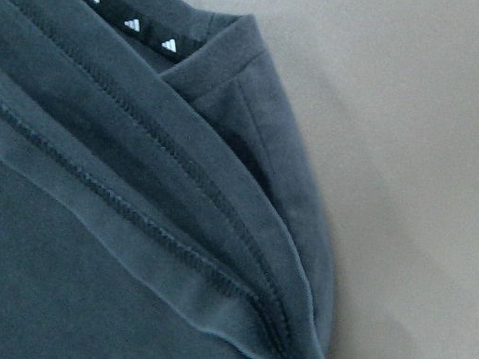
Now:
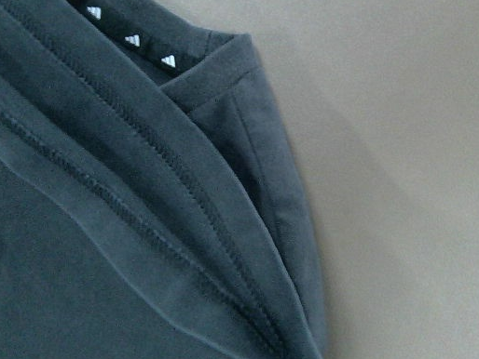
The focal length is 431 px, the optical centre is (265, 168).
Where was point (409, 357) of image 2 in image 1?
out of view
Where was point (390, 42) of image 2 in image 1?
[436, 54]
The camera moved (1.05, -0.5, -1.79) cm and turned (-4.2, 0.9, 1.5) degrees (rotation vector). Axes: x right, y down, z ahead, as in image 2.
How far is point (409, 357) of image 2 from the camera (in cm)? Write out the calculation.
Match in image 1: out of view, so can't triangulate
Depth ~ 19.7 cm
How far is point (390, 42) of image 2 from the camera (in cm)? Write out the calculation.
Match in image 1: (436, 54)
Lens distortion: small
With the camera's turn undone = (436, 54) rotated by (4.2, -0.9, -1.5) degrees = (429, 16)
Shift in x = 429 - 390 = 39 px
Pixels from centre = 429 - 265 = 164 px
Depth = (focal length * move right - pixels from centre * move ahead) / shift = (431 * 1.05 - 164 * (-1.79)) / 39 = (452.55 - (-293.56)) / 39 = 746.11 / 39 = 19.1 cm
